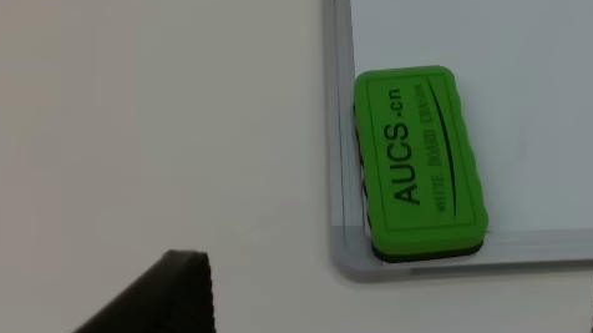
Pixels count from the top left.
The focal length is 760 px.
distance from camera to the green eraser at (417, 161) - 39.0 centimetres
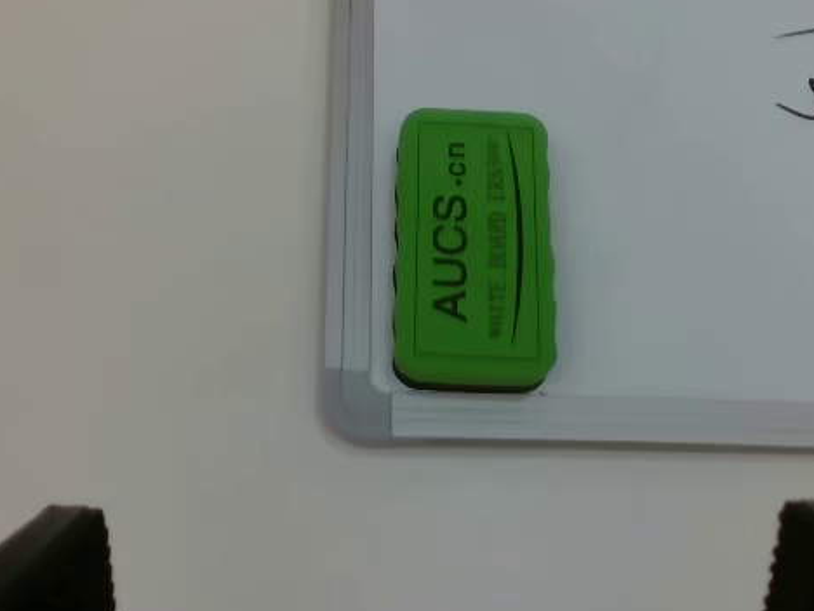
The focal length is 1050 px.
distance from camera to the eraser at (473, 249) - 38.5 centimetres
